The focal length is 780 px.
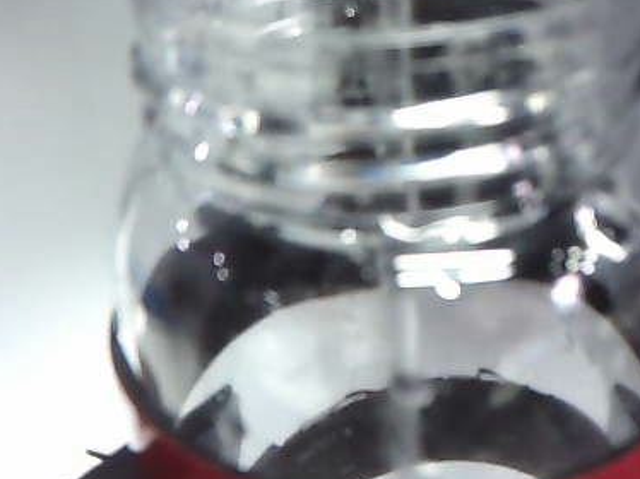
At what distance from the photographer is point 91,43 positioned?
0.134 meters

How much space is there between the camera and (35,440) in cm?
22.6

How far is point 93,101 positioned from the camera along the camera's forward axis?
0.142m

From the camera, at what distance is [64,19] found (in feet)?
0.434

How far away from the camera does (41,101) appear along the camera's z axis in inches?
5.63

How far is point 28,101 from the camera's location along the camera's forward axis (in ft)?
0.468

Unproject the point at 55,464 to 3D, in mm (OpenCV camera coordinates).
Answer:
(-72, 61, 229)

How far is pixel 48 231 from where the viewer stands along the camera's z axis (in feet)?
0.553

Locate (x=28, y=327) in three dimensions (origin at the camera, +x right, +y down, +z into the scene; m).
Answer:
(-0.069, 0.021, 0.198)

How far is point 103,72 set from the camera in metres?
0.137

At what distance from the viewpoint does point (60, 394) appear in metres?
0.210

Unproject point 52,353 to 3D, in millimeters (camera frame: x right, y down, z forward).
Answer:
(-65, 27, 201)
